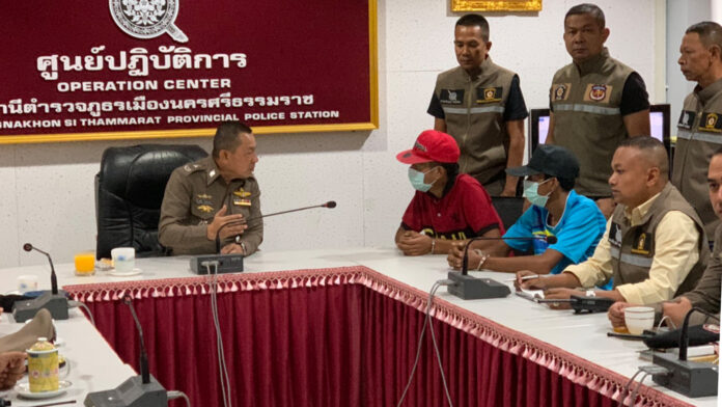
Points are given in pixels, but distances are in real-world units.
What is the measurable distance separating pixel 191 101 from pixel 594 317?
9.57 ft

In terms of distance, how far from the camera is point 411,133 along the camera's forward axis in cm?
582

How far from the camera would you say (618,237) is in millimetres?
3316

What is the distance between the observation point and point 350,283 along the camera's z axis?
4.11 meters

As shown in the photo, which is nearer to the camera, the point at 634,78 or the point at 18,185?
the point at 634,78

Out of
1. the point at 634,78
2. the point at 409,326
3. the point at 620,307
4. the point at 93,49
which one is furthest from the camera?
the point at 93,49

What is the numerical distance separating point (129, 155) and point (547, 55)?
260 cm

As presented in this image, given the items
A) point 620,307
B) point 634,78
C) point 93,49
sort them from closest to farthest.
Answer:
point 620,307 → point 634,78 → point 93,49

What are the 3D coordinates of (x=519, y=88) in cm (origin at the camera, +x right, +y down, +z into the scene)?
(73, -53, 509)

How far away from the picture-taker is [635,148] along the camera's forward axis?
3.19 m

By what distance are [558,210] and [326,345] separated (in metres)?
1.00

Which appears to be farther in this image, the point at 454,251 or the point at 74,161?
the point at 74,161

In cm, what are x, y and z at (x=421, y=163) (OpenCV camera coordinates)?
(23, -15, 412)

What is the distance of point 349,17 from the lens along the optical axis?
563 cm

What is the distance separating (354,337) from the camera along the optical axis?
13.4 ft

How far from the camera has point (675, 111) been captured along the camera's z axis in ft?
24.0

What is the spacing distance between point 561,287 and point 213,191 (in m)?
1.54

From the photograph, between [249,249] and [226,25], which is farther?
[226,25]

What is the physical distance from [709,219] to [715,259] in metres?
1.23

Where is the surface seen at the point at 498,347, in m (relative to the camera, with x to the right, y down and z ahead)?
(0.38, 0.40, 3.05)

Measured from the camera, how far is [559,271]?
3.79m

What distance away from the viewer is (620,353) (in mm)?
2664

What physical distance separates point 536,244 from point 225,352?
1.18m
